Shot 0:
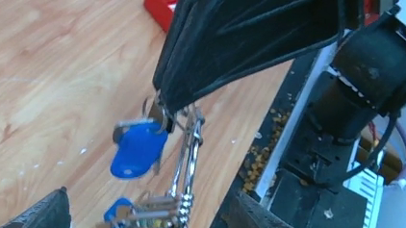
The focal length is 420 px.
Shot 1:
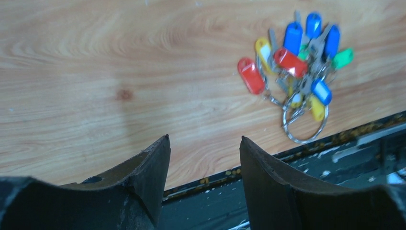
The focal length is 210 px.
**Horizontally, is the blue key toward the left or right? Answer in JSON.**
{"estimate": "right"}

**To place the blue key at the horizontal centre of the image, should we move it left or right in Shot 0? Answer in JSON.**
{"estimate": "right"}

